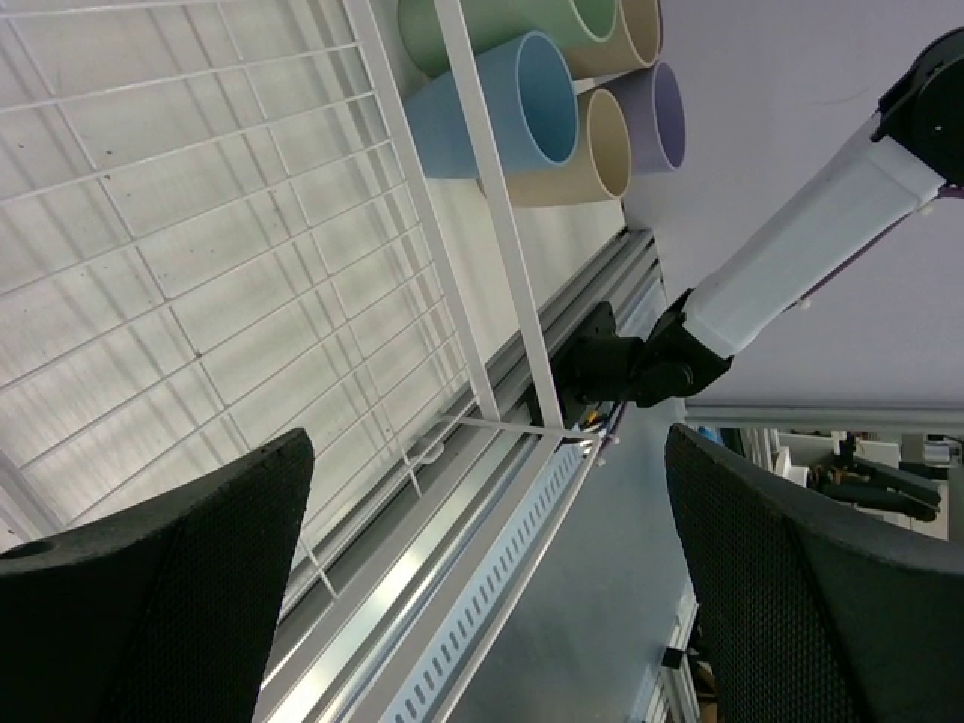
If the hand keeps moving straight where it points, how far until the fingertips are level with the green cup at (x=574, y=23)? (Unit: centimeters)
28.9 centimeters

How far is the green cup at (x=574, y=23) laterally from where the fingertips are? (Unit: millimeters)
right: 51 millimeters

